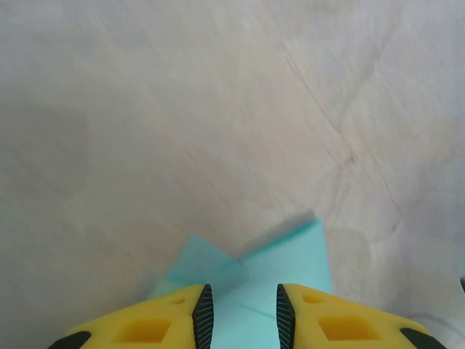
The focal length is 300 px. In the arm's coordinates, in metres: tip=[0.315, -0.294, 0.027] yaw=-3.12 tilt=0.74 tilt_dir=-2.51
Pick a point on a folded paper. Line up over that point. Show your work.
Folded paper: at (268, 269)
Where the gripper would land: (227, 290)
Gap right in the picture ≈ 0.018 m
Gap up in the picture ≈ 0.004 m
Picture right, in the arm's axes = (cos(yaw), sin(yaw)) = (cos(-3.12), sin(-3.12)) = (-1.000, -0.022)
Picture up, in the arm's axes = (-sin(yaw), cos(yaw)) = (0.022, -1.000)
Move = gap right × picture right + gap up × picture up = 0.018 × (-1.000, -0.022) + 0.004 × (0.022, -1.000) = (-0.018, -0.004) m
Goal = tip + move = (0.315, -0.294) + (-0.018, -0.004) = (0.297, -0.298) m
Length of the move = √((-0.018)² + (-0.004)²) = 0.018 m
Lined up before the move (within 0.02 m)? 0.018 < 0.02, so yes
